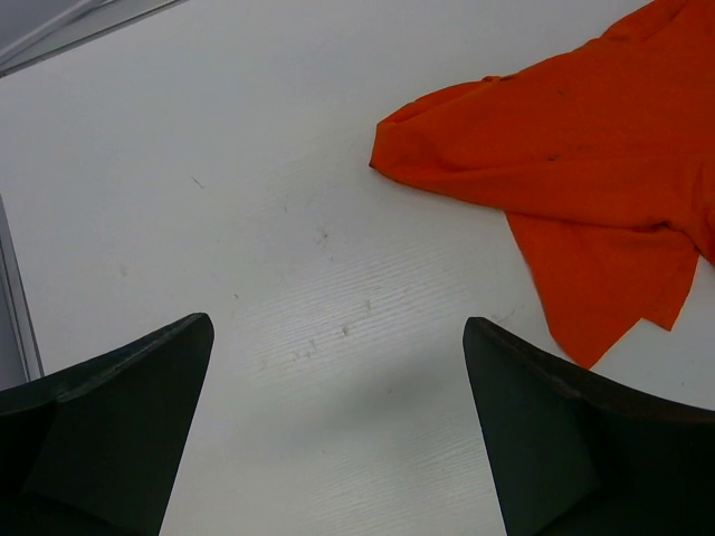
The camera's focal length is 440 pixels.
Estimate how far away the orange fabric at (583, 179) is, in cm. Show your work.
Real size ~ 22.6 cm
Endpoints: (535, 65), (641, 317)
Apparent size = sqrt((641 - 535)**2 + (317 - 65)**2) = 273 px
Depth = focal length * real size / apparent size = 440 * 22.6 / 273 = 36.4 cm
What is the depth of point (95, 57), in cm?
44.5
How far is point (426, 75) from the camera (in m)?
0.402
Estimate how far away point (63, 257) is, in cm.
41.5
